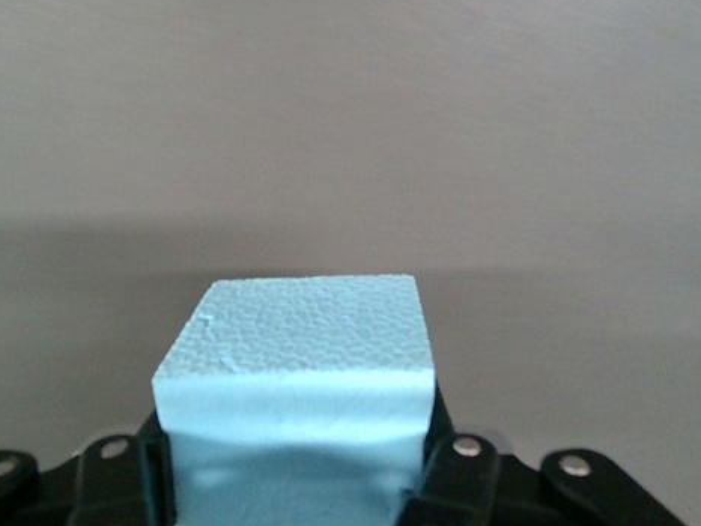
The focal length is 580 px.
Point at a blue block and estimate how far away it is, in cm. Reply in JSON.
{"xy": [294, 383], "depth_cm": 12.0}
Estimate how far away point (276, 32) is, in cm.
25.2
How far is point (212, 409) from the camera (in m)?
0.121
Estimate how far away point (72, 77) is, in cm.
25.2
